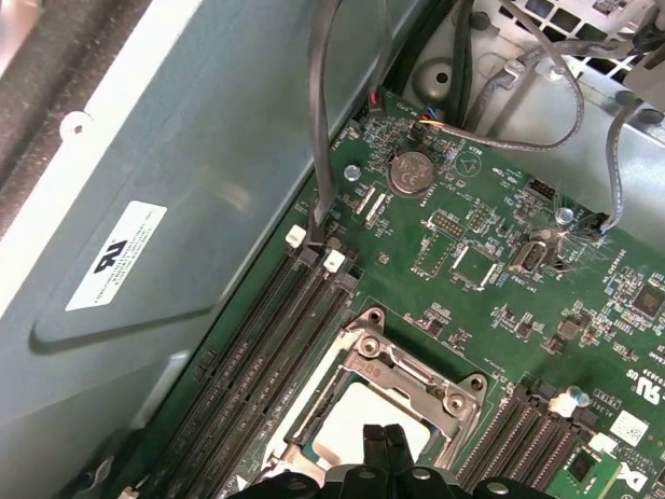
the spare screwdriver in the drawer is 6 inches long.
Query: I want to know how far the silvery cpu cover seen at <410, 374> is from the camera. I need it in millimeters. Number only.
Result: 196
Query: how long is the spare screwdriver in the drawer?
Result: it's 6 inches long.
Query: Depth estimate for the surface at <343, 141>, please. I need it in millimeters. Number only.
Result: 210
Query: Along the viewing direction, how far away is the surface at <525, 444>? I need it in millimeters. Number only.
Result: 191
Query: Would you say the greyish-gold cpu seen at <348, 432> or the case wall seen at <181, 150> is farther from the camera?
Result: greyish-gold cpu
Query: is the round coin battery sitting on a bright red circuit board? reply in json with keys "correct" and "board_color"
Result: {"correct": false, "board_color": "green"}
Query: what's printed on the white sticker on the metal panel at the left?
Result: it has a bold black logo that looks like a backwards r joined to a u, with some smaller print.
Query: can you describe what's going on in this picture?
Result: it's a look inside an open metal computer case with a green motherboard fitted in it. there's a processor held in a metal frame, with long dark memory slots on both sides and a few grey cables running over the top. part of a black gripper shows at the bottom edge.
